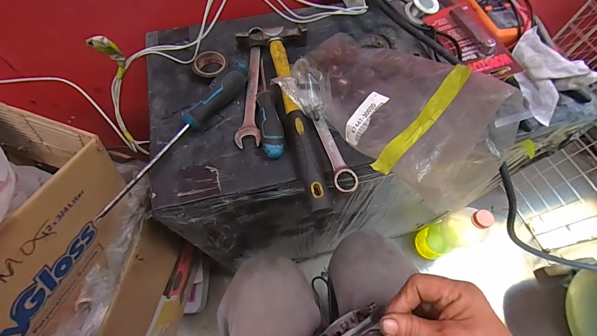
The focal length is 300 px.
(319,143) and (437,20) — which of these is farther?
(437,20)

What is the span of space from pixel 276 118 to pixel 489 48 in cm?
29.1

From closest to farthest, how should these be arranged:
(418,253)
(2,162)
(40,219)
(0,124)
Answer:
(2,162)
(40,219)
(0,124)
(418,253)

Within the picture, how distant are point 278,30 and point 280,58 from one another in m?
0.05

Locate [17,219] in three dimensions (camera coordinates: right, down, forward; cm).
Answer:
(-27.9, 5.1, 29.8)

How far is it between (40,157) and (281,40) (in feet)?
1.31

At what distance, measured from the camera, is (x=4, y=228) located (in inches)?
11.30

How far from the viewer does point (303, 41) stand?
448 mm

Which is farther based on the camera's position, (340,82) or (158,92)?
(158,92)

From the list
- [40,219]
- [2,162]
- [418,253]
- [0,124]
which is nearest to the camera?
[2,162]

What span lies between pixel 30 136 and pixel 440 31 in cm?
58.7

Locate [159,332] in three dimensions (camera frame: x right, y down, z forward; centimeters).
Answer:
(-27.9, 33.0, 60.2)

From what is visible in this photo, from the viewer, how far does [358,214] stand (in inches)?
22.04

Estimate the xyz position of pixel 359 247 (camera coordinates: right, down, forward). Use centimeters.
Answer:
(9.2, 12.0, 45.2)

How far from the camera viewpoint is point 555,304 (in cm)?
85.8

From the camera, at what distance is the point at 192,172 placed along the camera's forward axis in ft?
1.19

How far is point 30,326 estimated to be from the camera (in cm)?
34.3

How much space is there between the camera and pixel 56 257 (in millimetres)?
352

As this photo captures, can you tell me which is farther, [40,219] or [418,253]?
[418,253]

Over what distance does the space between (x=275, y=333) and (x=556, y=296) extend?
0.92m

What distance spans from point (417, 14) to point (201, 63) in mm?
330

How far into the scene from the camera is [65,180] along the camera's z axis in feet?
1.12

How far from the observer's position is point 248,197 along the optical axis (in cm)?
36.3
